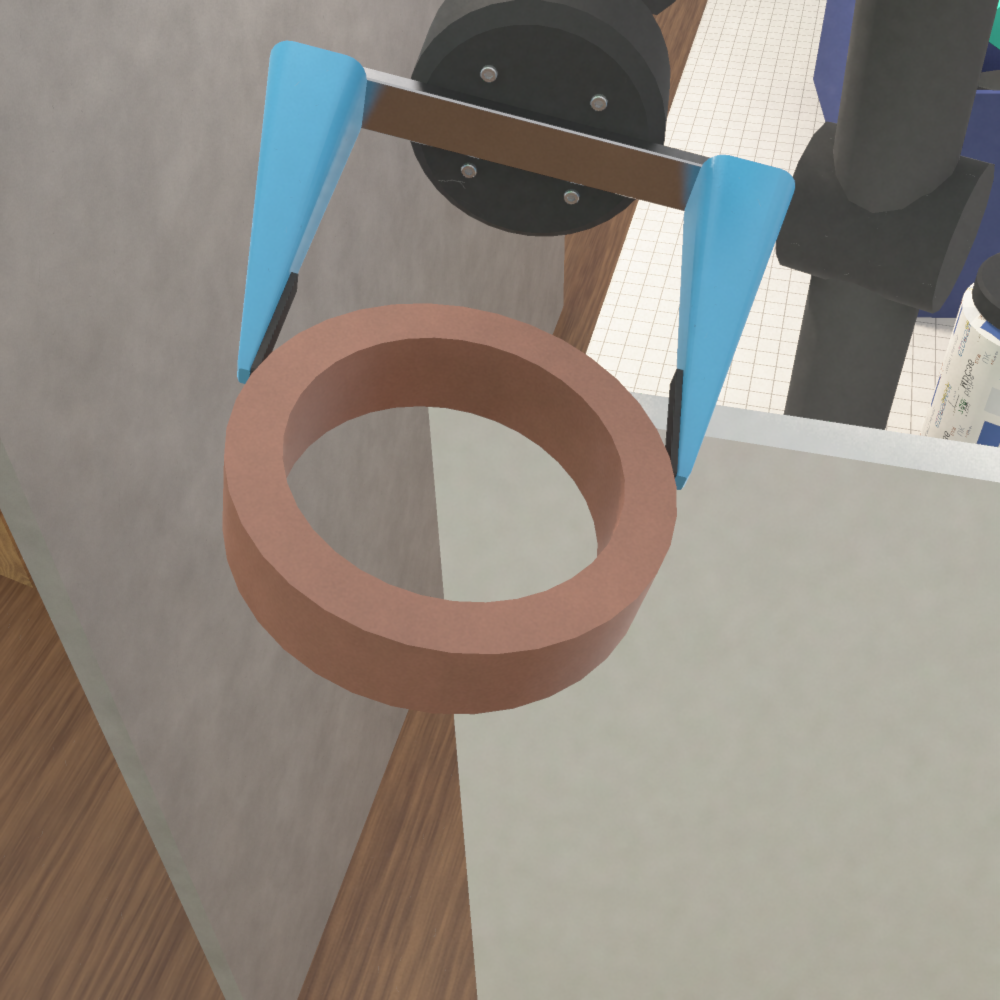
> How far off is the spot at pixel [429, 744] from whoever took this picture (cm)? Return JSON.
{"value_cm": 143.9}
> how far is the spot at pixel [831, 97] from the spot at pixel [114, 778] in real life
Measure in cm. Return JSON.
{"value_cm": 109.6}
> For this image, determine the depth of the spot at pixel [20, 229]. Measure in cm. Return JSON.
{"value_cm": 56.5}
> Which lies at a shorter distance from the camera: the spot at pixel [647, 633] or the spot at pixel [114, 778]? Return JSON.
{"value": "spot at pixel [647, 633]"}
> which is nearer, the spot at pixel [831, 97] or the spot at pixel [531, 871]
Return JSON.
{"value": "spot at pixel [531, 871]"}
